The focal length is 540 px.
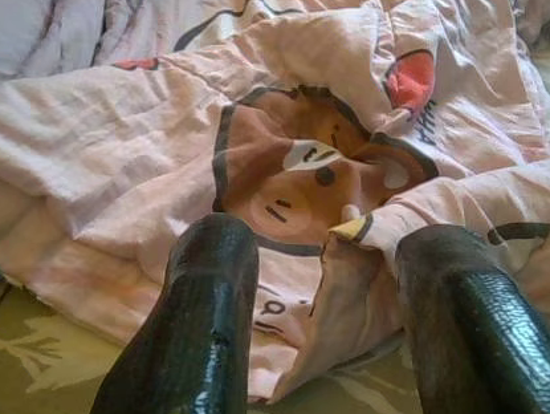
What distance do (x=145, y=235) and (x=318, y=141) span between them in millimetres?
174

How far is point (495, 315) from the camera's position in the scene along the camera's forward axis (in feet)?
0.215

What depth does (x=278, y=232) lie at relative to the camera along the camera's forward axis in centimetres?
39.9

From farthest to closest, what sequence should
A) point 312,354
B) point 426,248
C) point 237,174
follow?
point 237,174 → point 312,354 → point 426,248

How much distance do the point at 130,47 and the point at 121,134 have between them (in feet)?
0.497

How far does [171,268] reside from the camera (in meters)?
0.088

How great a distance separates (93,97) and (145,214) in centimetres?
10.1

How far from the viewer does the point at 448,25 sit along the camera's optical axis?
0.506 metres

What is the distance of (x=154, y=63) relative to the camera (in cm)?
44.9

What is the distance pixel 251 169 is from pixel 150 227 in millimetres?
92

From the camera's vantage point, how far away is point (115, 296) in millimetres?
348

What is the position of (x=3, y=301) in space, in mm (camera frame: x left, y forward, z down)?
(179, 356, 63)

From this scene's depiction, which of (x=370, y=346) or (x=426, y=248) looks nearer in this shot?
(x=426, y=248)

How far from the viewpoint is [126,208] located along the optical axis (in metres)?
0.364

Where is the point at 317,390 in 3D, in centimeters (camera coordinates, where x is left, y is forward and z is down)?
(-2.7, 33.7, 11.7)

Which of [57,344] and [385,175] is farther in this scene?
[385,175]

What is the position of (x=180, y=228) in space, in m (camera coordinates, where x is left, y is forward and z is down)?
(0.062, 0.361, 0.015)

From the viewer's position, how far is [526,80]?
1.804 feet

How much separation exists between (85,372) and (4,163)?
0.138 meters

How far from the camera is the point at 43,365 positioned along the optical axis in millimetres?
340

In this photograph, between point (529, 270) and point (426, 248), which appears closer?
point (426, 248)

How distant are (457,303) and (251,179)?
1.124ft

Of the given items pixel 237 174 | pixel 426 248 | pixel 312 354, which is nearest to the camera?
pixel 426 248
